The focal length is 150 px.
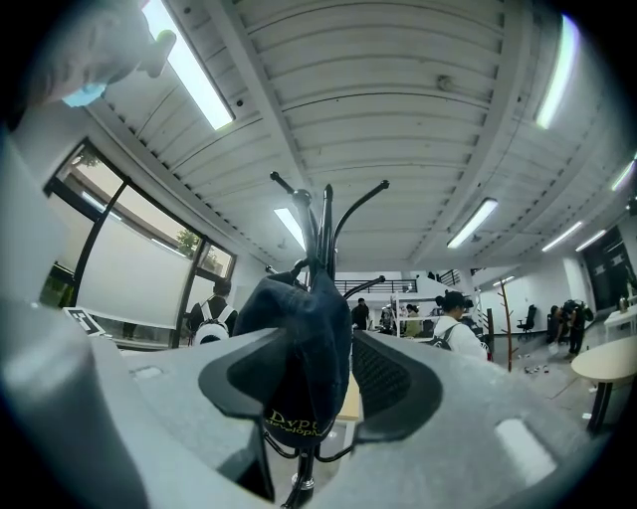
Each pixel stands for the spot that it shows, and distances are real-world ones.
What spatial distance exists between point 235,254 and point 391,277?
4.662 meters

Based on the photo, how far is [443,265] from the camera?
2819 mm

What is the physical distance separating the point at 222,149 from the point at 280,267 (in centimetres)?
294.8

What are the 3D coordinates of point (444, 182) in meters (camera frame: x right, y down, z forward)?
(1.438, -0.841, 1.355)

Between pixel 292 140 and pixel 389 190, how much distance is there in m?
1.210

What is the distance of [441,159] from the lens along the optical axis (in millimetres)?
1126

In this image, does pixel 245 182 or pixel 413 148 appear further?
pixel 245 182

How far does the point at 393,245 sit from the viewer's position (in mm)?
2751

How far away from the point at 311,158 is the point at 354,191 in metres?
0.655

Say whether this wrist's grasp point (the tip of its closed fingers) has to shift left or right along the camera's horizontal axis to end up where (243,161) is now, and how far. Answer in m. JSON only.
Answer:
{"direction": "left", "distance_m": 0.842}

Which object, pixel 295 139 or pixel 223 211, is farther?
pixel 223 211

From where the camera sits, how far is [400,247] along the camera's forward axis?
109.61 inches

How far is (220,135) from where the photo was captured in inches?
42.29

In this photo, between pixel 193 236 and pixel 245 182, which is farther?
pixel 193 236

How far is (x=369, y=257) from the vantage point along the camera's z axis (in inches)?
132.00

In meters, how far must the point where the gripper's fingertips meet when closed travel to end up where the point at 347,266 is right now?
3.465

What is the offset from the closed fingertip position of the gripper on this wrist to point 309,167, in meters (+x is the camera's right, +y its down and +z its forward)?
(-0.120, -0.985, 1.364)

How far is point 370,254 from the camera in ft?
10.435

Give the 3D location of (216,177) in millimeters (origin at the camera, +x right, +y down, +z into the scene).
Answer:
(-1334, -986, 1565)

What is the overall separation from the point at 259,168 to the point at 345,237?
1.766 metres

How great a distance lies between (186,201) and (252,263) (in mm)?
1959

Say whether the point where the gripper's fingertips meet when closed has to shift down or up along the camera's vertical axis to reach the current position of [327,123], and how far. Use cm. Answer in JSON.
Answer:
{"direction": "up", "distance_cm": 116.7}

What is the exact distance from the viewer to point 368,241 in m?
2.710

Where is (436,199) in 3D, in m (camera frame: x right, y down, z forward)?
(1.499, -0.717, 1.601)

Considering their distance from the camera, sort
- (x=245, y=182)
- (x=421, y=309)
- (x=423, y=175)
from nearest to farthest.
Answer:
(x=423, y=175) → (x=245, y=182) → (x=421, y=309)

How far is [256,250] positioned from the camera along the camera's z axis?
3335 mm

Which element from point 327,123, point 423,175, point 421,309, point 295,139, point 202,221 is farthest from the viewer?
point 421,309
